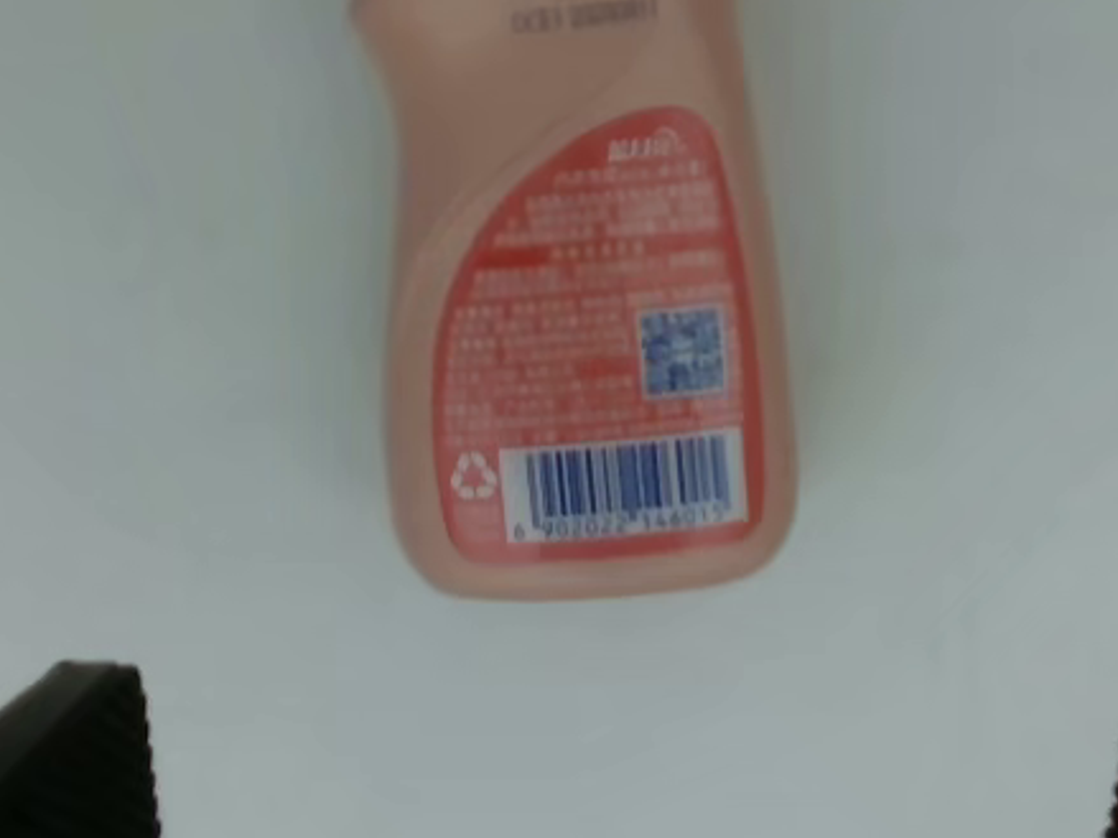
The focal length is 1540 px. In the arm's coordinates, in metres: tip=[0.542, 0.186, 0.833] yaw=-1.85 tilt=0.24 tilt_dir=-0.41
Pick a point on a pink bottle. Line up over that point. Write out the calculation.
Pink bottle: at (594, 434)
Where the gripper would land: (601, 478)
Error right in the image ≈ -0.001 m
Error up in the image ≈ 0.006 m
Image right, in the arm's axes = (cos(yaw), sin(yaw)) = (cos(-1.85), sin(-1.85)) = (-0.276, -0.961)
Image up, in the arm's axes = (-sin(yaw), cos(yaw)) = (0.961, -0.276)
Move = error right × image right + error up × image up = -0.001 × (-0.276, -0.961) + 0.006 × (0.961, -0.276) = (0.006, -0.001) m
Goal = tip + move = (0.542, 0.186) + (0.006, -0.001) = (0.548, 0.185) m
Length of the move = √(0.006² + (-0.001)²) = 0.006 m
Lined up to begin with (within 0.02 m)? 0.006 < 0.02, so yes
